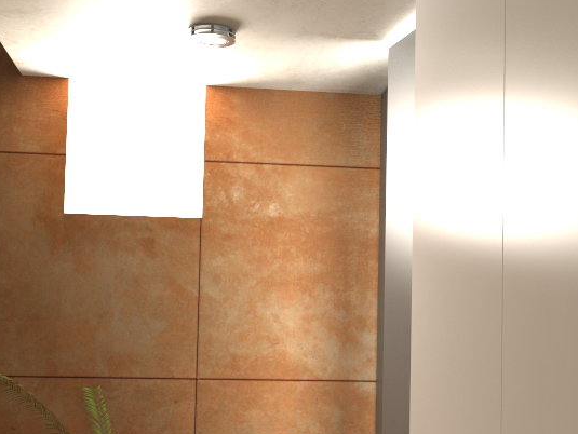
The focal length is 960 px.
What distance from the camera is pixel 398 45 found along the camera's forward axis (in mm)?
3530

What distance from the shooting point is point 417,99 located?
2.75m

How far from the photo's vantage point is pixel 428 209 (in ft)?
8.45

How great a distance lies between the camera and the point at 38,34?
12.1ft

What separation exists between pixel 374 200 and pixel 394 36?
1.00 metres

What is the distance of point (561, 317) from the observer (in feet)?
5.32

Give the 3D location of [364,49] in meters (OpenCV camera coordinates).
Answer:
(0.29, -0.65, 3.74)

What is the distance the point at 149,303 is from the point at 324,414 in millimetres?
921

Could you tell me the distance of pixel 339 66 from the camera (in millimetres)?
3994

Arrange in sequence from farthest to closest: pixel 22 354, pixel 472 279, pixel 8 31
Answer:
1. pixel 22 354
2. pixel 8 31
3. pixel 472 279

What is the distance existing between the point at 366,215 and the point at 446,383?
2097 mm

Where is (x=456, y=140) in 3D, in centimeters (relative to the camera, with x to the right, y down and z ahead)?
(41, -18, 233)

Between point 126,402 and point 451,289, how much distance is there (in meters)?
2.24

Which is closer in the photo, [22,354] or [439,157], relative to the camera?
[439,157]

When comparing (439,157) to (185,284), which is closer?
(439,157)

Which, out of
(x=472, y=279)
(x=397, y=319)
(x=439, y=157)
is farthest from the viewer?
(x=397, y=319)

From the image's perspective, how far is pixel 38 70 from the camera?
420 centimetres

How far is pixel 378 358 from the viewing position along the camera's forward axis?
4.24 m

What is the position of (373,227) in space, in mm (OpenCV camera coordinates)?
(385, 48, 4370)

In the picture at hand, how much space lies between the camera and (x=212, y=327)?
4.24 meters

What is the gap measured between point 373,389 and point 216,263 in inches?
35.6

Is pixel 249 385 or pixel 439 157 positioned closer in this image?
pixel 439 157

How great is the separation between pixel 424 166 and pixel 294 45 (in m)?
1.25
